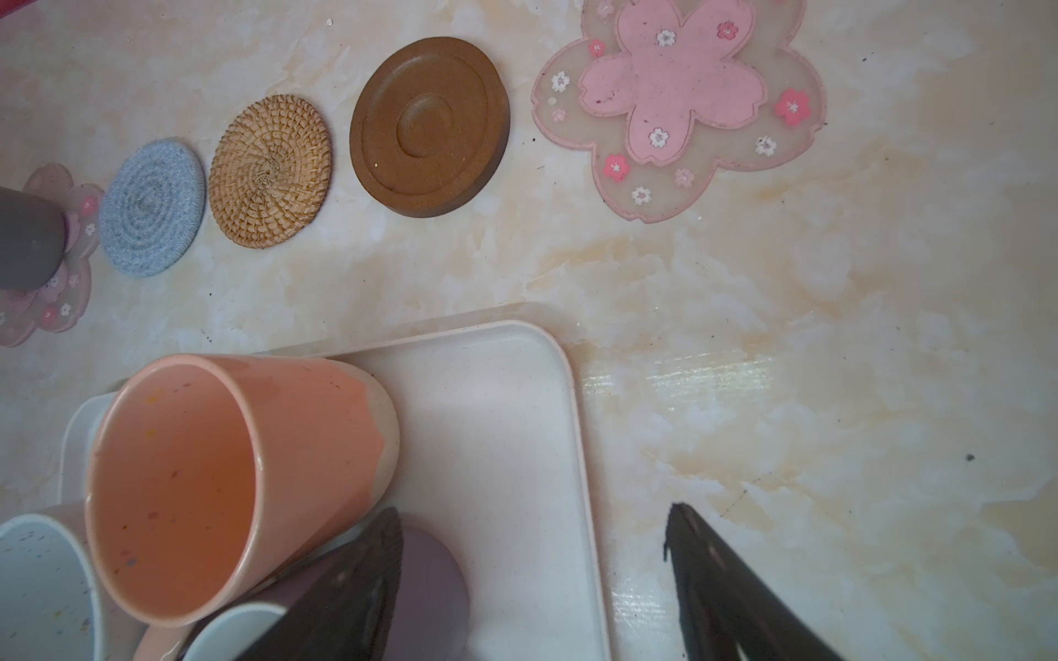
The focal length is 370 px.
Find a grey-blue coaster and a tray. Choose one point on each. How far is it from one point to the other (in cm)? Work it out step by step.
Grey-blue coaster: at (152, 205), depth: about 29.1 cm
Tray: at (490, 483), depth: about 20.1 cm
Offset across the image: about 32.3 cm
Depth offset = 29.1 - 20.1 = 9.0 cm
Total distance = sqrt(offset across the image^2 + depth offset^2) = sqrt(32.3^2 + 9.0^2) = 33.5 cm
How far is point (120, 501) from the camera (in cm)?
15.0
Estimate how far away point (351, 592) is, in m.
0.073
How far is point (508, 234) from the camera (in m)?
0.221
